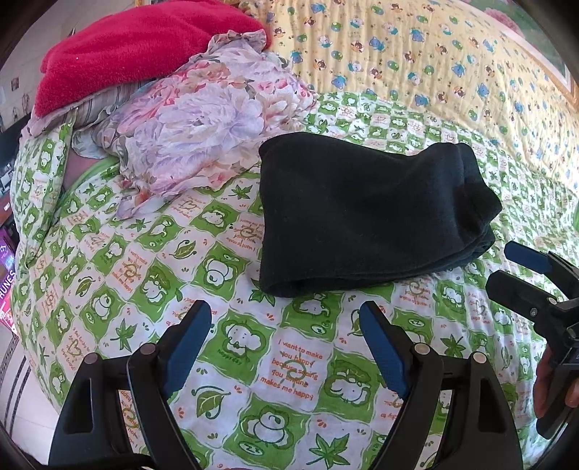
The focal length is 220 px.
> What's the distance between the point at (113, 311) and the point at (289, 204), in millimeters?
165 mm
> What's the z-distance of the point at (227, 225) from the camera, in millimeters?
208 mm
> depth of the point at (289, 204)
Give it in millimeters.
153 mm
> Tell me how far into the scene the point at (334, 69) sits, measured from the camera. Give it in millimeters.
381 mm
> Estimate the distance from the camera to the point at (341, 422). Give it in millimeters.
98 mm
